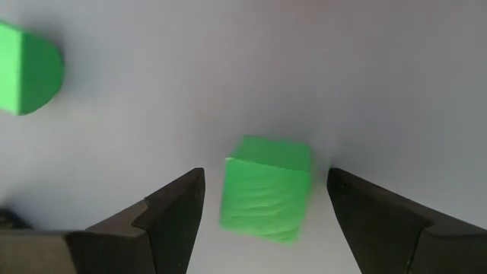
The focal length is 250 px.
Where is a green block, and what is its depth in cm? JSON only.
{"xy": [268, 173], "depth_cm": 8.2}
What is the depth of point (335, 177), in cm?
10.1
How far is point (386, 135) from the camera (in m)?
0.098
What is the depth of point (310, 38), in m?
0.095
